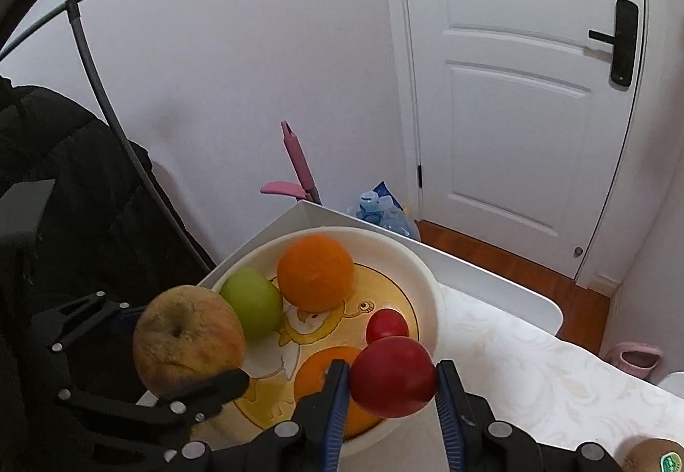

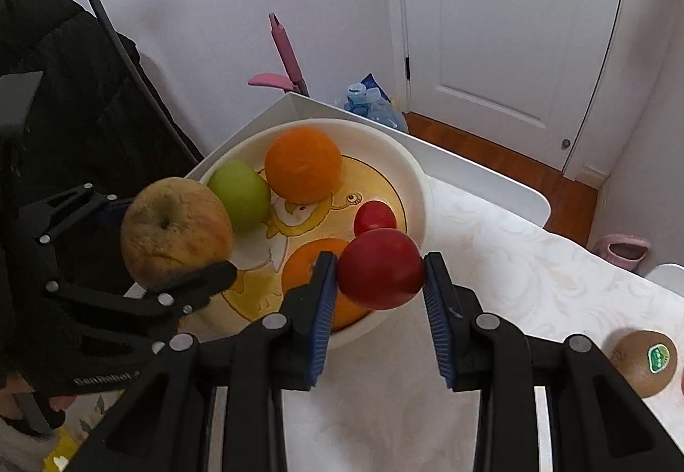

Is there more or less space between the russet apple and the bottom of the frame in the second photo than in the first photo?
more
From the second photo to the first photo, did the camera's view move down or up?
up
